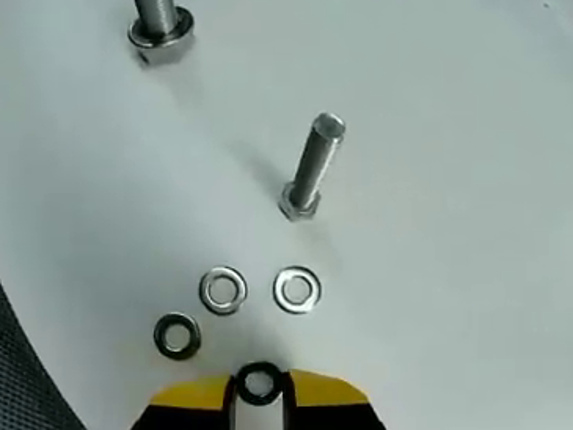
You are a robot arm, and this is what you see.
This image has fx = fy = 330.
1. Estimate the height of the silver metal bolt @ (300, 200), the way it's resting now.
6.0 centimetres
